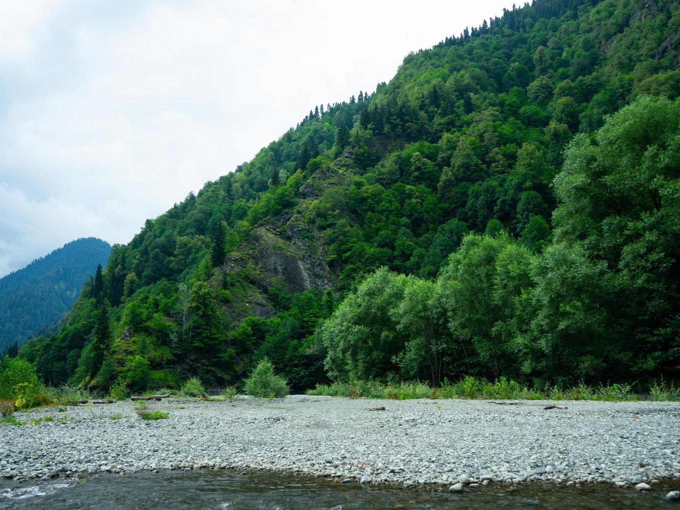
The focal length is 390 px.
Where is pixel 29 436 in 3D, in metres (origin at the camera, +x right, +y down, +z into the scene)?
(-10.96, 6.41, 13.71)

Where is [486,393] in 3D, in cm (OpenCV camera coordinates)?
(953, 907, 2573)

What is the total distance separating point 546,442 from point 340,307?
41.5 meters

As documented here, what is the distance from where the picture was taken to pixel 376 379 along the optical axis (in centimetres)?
4117

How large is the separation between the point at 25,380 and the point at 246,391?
63.1ft

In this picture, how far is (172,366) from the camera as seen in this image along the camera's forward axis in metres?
67.0

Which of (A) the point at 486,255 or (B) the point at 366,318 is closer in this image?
(A) the point at 486,255

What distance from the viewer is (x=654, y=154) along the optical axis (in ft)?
76.0

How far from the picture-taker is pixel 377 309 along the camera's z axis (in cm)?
4265

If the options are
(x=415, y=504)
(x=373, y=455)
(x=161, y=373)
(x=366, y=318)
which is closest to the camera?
(x=415, y=504)

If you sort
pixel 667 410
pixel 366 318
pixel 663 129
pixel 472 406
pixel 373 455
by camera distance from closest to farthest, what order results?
1. pixel 373 455
2. pixel 667 410
3. pixel 472 406
4. pixel 663 129
5. pixel 366 318

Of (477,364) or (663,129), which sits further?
(477,364)

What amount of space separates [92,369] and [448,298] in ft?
207

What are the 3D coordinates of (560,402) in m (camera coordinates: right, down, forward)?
(10.75, 7.23, 19.33)

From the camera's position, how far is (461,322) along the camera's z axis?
32.7 meters

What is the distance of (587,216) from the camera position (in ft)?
86.2

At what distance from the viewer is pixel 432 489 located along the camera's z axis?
7.47 metres

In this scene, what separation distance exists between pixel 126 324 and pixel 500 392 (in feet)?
216

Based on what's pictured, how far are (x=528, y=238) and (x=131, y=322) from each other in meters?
72.2

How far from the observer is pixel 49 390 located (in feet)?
96.3

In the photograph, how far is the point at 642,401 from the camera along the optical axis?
17.9 meters

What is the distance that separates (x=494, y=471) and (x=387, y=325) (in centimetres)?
3469

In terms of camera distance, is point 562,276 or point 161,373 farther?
point 161,373
